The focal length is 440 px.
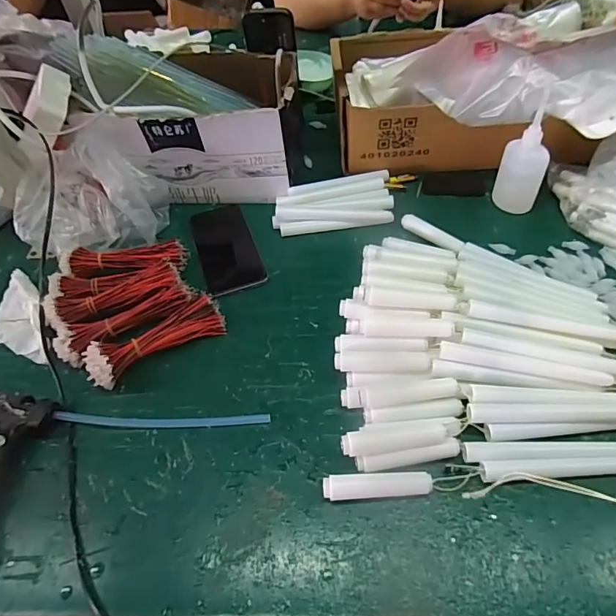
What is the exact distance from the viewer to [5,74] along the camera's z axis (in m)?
0.631

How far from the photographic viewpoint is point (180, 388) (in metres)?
0.465

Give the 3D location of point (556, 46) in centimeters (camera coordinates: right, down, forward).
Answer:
(31.6, -33.2, 55.2)

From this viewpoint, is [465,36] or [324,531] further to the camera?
[465,36]

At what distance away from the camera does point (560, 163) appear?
604 mm

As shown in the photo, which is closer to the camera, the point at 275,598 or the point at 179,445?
the point at 275,598

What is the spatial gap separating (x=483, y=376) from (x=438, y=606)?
7.41 inches

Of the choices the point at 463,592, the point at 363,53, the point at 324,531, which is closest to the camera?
the point at 463,592

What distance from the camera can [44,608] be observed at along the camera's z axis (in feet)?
1.151

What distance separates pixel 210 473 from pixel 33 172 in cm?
43.3

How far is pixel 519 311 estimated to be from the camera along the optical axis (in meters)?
0.435

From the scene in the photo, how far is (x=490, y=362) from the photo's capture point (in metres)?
0.409

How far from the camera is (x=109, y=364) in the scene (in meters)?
0.444

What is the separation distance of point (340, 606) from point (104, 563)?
0.195 meters

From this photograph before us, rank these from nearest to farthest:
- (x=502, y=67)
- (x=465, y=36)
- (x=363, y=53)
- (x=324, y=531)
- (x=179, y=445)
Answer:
1. (x=324, y=531)
2. (x=179, y=445)
3. (x=502, y=67)
4. (x=465, y=36)
5. (x=363, y=53)

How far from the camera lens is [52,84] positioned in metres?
0.538

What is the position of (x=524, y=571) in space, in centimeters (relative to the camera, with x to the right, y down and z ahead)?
(16.4, 19.9, 33.0)

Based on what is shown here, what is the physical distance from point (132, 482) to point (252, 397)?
0.129 metres

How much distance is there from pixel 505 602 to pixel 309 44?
1044 millimetres

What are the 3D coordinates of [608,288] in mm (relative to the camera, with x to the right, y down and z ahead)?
(337, -22, 486)

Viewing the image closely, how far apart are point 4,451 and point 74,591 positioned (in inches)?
5.74

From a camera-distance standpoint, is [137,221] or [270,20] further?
[270,20]

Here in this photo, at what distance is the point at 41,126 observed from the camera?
52.6 cm
